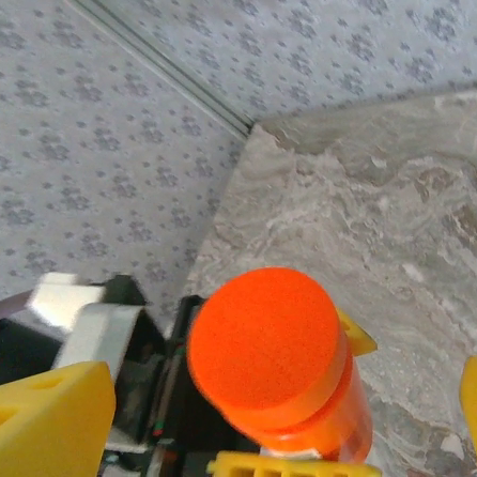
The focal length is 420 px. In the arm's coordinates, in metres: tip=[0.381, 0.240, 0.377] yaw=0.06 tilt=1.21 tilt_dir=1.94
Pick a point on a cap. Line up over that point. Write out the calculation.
Cap: pixel (265, 349)
Going straight down, the gripper lands: right of the picture
Error right in the picture ≈ -0.023 m
Error up in the picture ≈ 0.018 m
Picture right, in the arm's axes = (cos(yaw), sin(yaw)) = (cos(0.06), sin(0.06)) = (0.998, 0.060)
Picture up, in the arm's axes = (-sin(yaw), cos(yaw)) = (-0.060, 0.998)
Move = error right × picture right + error up × picture up = -0.023 × (0.998, 0.060) + 0.018 × (-0.060, 0.998) = (-0.024, 0.017) m
New position = tip + move = (0.381, 0.240) + (-0.024, 0.017) = (0.357, 0.257) m
Distance to move = √((-0.024)² + 0.017²) = 0.029 m
Lined up to begin with (within 0.02 m)? 0.029 ≥ 0.02, so no
